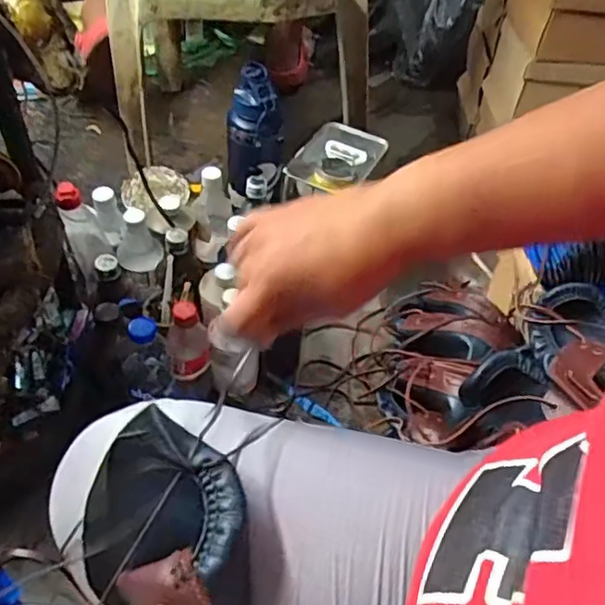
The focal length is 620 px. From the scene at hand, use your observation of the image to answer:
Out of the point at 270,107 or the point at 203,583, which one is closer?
the point at 203,583

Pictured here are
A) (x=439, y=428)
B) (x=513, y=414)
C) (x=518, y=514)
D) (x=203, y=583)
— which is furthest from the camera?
(x=439, y=428)

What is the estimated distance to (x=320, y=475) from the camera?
361mm

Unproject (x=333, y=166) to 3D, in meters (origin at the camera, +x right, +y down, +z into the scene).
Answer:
(0.044, -0.192, 0.870)

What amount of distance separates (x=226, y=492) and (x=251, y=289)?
0.375 feet

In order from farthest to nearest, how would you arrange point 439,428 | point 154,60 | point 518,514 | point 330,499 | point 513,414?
1. point 154,60
2. point 439,428
3. point 513,414
4. point 330,499
5. point 518,514

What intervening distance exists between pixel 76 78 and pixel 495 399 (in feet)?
1.733

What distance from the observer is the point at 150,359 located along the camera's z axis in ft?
2.588

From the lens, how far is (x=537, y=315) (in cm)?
67.9

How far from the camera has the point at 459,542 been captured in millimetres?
243

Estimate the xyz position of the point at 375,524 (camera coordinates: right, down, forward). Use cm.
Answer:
(4.0, 12.2, 33.8)

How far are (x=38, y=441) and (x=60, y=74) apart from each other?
1.513ft

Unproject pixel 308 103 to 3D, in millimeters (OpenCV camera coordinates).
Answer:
(13, -445, 1375)

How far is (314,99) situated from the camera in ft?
4.503

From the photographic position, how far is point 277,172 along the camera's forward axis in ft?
3.199

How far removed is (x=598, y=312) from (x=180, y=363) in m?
0.493

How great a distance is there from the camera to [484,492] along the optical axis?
0.259 m

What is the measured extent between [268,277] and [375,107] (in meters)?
1.079

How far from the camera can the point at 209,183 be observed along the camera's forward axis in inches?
35.50

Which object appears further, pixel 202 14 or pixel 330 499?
pixel 202 14

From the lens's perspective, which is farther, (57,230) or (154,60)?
(154,60)

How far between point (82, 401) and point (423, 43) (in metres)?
1.116

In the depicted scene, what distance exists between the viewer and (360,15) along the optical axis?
0.976 m
